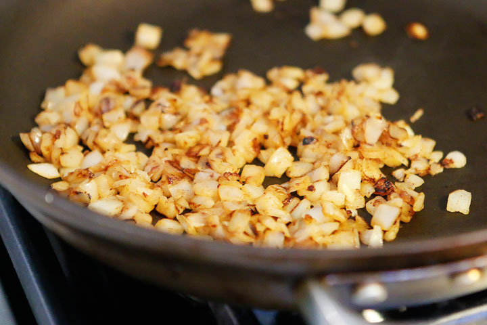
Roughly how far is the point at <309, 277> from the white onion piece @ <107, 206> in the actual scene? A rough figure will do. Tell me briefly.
Straight line: 9 cm.
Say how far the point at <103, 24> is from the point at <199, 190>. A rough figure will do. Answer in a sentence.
It comes to 13 cm.
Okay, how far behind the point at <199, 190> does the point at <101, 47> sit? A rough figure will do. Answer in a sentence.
It's 8 cm deeper.
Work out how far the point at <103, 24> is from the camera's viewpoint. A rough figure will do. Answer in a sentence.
It's 40 cm away.
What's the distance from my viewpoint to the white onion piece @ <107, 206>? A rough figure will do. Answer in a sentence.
The depth is 31 cm.
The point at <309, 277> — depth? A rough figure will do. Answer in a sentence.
I'd estimate 25 cm.
